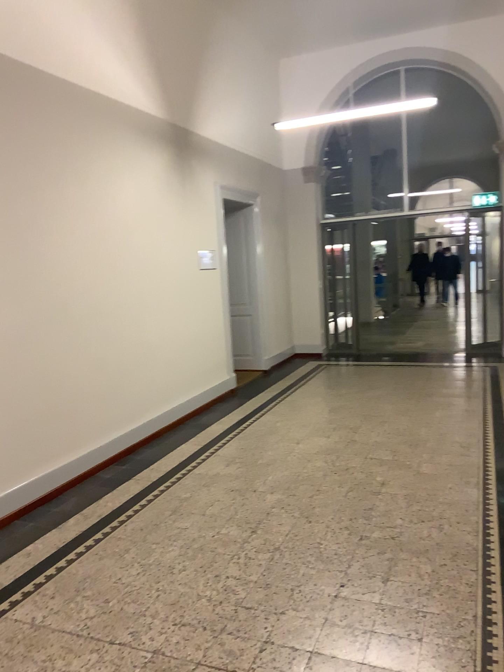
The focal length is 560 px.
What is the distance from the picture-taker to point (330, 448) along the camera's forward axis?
4.50 meters

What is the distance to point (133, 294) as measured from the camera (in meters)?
4.88

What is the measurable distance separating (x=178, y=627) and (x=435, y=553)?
1.34 meters

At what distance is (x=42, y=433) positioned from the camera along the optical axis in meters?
3.85

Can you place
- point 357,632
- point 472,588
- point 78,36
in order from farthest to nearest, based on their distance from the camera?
point 78,36 > point 472,588 > point 357,632

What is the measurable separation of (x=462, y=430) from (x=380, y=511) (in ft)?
5.48

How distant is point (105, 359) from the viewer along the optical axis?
451 centimetres

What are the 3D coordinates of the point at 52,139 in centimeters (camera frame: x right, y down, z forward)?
(-142, -135, 398)

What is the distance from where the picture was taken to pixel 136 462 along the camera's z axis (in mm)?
4473

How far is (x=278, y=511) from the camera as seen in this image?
3443 mm

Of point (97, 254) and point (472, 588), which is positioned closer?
point (472, 588)

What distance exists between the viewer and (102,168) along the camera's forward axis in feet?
14.8

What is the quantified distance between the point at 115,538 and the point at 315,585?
4.03ft

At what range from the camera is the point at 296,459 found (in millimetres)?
4316

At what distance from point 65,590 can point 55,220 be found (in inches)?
97.1

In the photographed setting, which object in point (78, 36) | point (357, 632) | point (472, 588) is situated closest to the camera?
point (357, 632)

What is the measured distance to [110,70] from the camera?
4.63 m

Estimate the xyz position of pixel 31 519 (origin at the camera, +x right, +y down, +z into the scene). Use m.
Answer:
(-1.37, 1.20, 3.49)

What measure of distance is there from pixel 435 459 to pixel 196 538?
1.94 metres

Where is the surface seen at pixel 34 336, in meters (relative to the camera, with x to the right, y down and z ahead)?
(-1.48, 0.05, 3.79)

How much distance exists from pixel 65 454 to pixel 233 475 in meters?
1.23
